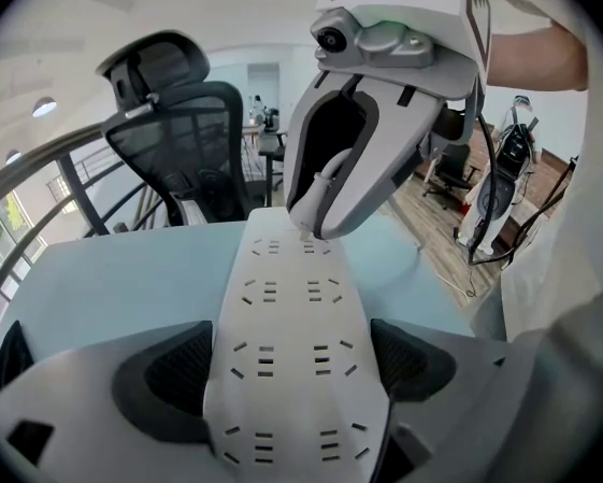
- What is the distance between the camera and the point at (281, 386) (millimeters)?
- around 65 millimeters
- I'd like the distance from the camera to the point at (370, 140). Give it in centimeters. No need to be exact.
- around 7 centimeters
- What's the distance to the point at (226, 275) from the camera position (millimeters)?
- around 147 millimeters
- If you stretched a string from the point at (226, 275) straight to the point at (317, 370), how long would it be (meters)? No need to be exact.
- around 0.12 meters
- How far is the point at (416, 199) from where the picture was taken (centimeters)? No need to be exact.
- around 214 centimeters
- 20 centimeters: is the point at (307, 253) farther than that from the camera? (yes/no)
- no
